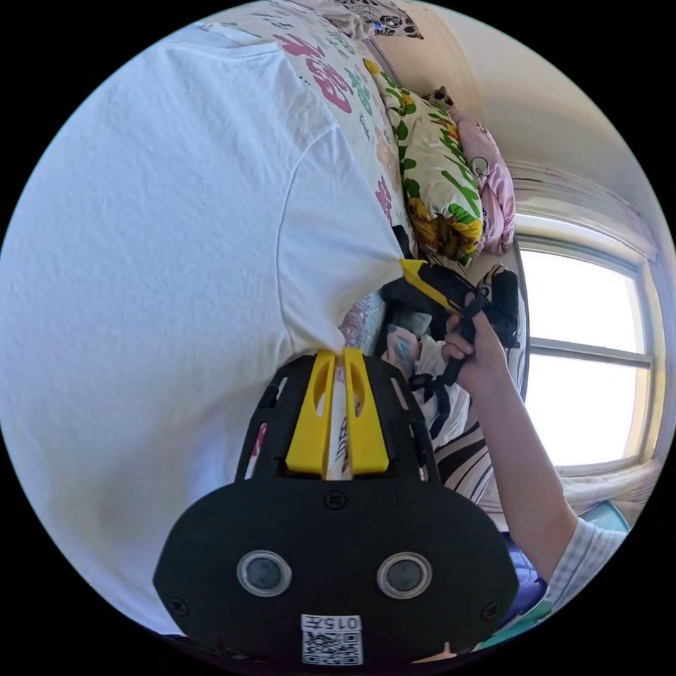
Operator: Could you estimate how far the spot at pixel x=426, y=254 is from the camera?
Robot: Somewhere near 0.675 m.
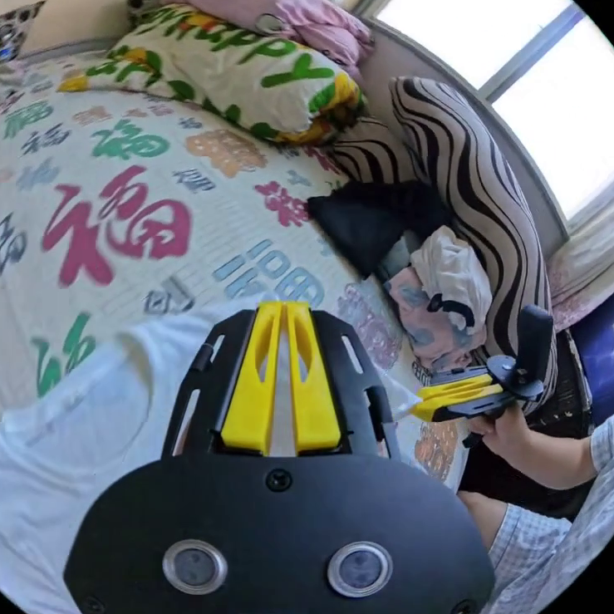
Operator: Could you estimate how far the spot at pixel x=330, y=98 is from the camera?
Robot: Somewhere near 0.448 m.
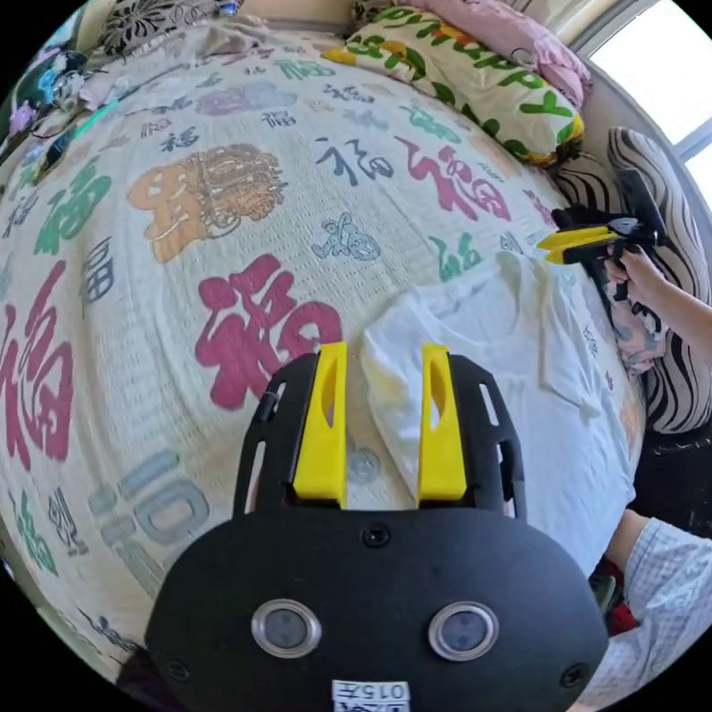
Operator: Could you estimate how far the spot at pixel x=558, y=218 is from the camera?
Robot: Somewhere near 0.438 m.
